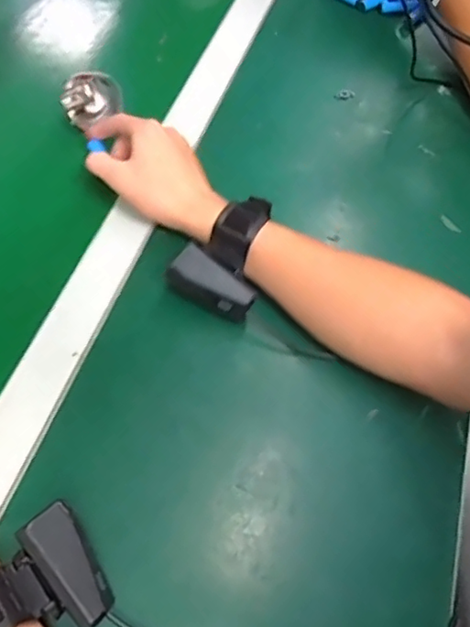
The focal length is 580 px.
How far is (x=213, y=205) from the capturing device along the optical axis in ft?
1.564

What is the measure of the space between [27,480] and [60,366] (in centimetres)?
8.8

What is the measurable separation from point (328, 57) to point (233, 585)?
1.833 feet

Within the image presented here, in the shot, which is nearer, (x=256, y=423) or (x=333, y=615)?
(x=333, y=615)

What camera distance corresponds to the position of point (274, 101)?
24.11 inches

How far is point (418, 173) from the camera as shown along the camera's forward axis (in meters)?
0.571

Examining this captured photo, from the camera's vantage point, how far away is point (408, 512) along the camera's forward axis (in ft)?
1.366

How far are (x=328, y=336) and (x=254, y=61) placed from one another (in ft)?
1.189

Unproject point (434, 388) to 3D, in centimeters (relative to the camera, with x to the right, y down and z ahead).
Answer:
(13.9, 5.1, 40.4)

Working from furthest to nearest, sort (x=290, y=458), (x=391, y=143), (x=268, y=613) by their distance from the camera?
(x=391, y=143)
(x=290, y=458)
(x=268, y=613)

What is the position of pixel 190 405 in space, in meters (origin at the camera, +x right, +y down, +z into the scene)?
(-0.032, 0.066, 0.438)

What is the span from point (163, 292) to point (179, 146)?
12.8cm

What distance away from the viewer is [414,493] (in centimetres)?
42.1

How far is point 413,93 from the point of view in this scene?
62.7 centimetres

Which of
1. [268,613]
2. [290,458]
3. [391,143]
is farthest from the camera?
[391,143]

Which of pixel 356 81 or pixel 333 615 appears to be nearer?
pixel 333 615

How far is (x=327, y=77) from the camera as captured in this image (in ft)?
2.107

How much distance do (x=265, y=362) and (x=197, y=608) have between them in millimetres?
170

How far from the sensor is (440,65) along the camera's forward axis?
0.630 meters

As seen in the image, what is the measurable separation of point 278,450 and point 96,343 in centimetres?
15.5

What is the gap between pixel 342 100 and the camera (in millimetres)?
620

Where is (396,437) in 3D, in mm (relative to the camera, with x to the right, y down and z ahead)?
(121, 91, 436)

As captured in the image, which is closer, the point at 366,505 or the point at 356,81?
the point at 366,505
